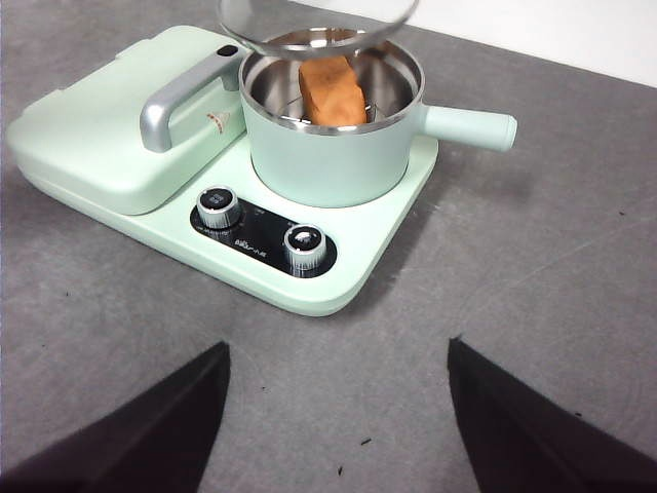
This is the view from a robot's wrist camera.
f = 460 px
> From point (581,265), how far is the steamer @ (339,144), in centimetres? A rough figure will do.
approx 27 centimetres
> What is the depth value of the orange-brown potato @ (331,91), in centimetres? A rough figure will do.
Its depth is about 39 centimetres.
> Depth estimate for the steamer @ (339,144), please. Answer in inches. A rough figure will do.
Close to 14 inches.
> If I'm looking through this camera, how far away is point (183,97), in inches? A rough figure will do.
Point (183,97) sits about 16 inches away.
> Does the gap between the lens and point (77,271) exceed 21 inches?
no
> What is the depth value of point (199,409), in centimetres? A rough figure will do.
Depth: 10 centimetres.
